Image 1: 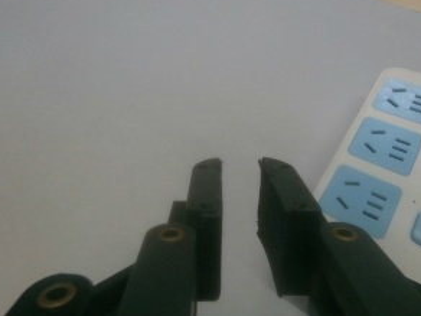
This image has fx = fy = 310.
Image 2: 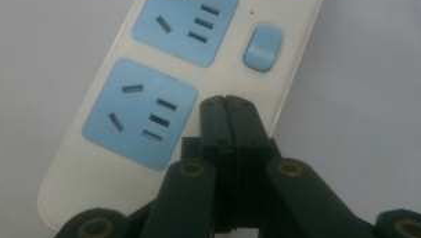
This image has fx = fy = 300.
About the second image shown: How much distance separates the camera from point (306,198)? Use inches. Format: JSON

{"answer_in": 2.5}

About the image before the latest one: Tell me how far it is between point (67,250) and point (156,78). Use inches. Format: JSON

{"answer_in": 6.0}

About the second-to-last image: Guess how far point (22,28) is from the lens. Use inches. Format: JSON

{"answer_in": 12.5}

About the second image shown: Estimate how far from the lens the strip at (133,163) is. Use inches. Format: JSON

{"answer_in": 4.2}

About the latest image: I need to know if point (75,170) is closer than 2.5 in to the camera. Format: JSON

{"answer": false}

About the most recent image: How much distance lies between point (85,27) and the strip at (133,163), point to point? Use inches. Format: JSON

{"answer_in": 3.2}

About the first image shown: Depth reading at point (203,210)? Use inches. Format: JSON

{"answer_in": 3.1}

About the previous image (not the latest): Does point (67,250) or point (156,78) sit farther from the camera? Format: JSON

{"answer": "point (156,78)"}

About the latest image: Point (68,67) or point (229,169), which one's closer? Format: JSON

{"answer": "point (229,169)"}

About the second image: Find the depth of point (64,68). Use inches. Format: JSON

{"answer_in": 5.6}

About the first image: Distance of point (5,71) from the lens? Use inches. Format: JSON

{"answer_in": 11.0}

